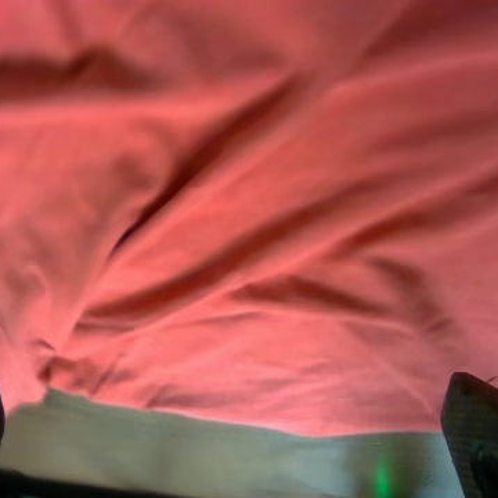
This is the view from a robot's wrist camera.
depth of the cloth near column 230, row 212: 8.3 inches.
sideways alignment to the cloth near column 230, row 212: 0.2 inches right.
